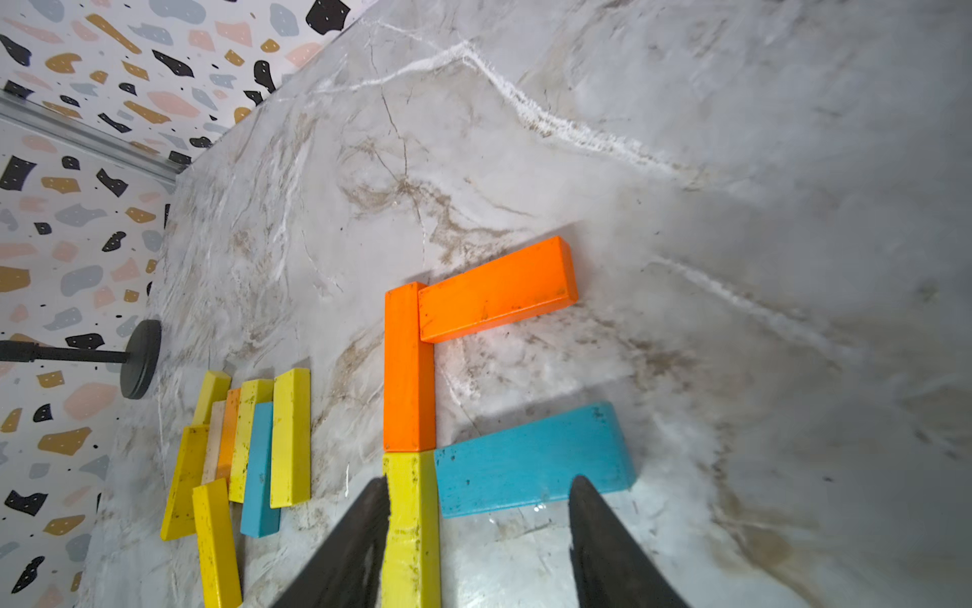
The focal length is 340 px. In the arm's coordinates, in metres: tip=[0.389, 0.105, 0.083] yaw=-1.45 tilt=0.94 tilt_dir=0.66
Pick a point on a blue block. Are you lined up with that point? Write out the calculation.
Blue block: at (518, 467)
Where the gripper would land if it went straight down: (555, 472)
Gap right in the picture ≈ -0.017 m
Gap up in the picture ≈ 0.000 m
Picture right, in the arm's axes = (cos(yaw), sin(yaw)) = (cos(-1.45), sin(-1.45)) = (0.121, -0.993)
Picture up, in the arm's axes = (-sin(yaw), cos(yaw)) = (0.993, 0.121)
Move = gap right × picture right + gap up × picture up = -0.017 × (0.121, -0.993) + 0.000 × (0.993, 0.121) = (-0.002, 0.017) m
Target = tip + move = (0.389, 0.105) + (-0.002, 0.017) = (0.387, 0.122) m
Length of the move = √((-0.002)² + 0.017²) = 0.017 m
Lined up (within 0.02 m)? 0.017 < 0.02, so yes
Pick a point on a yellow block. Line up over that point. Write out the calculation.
Yellow block: at (291, 385)
Where the gripper would land if it went straight down: (555, 472)
Gap right in the picture ≈ -0.212 m
Gap up in the picture ≈ 0.039 m
Picture right, in the arm's axes = (cos(yaw), sin(yaw)) = (cos(-1.45), sin(-1.45)) = (0.121, -0.993)
Picture up, in the arm's axes = (-sin(yaw), cos(yaw)) = (0.993, 0.121)
Move = gap right × picture right + gap up × picture up = -0.212 × (0.121, -0.993) + 0.039 × (0.993, 0.121) = (0.013, 0.215) m
Target = tip + move = (0.389, 0.105) + (0.013, 0.215) = (0.402, 0.320) m
Length of the move = √(0.013² + 0.215²) = 0.215 m
Already lined up (within 0.02 m)? 0.215 ≥ 0.02, so no
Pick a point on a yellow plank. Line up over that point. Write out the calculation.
Yellow plank: at (177, 520)
Where the gripper would land if it went straight down: (555, 472)
Gap right in the picture ≈ -0.365 m
Gap up in the picture ≈ -0.069 m
Picture right, in the arm's axes = (cos(yaw), sin(yaw)) = (cos(-1.45), sin(-1.45)) = (0.121, -0.993)
Picture up, in the arm's axes = (-sin(yaw), cos(yaw)) = (0.993, 0.121)
Move = gap right × picture right + gap up × picture up = -0.365 × (0.121, -0.993) + (-0.069) × (0.993, 0.121) = (-0.113, 0.354) m
Target = tip + move = (0.389, 0.105) + (-0.113, 0.354) = (0.276, 0.459) m
Length of the move = √((-0.113)² + 0.354²) = 0.372 m
Already lined up (within 0.02 m)? 0.372 ≥ 0.02, so no
